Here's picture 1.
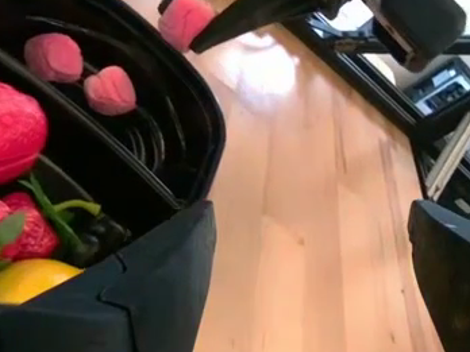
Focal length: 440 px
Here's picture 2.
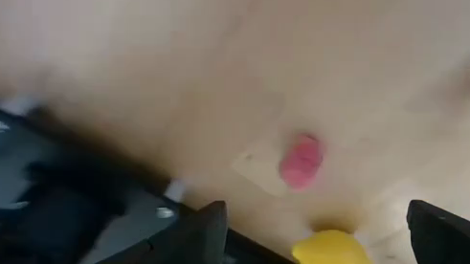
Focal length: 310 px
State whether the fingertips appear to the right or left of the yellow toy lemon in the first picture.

right

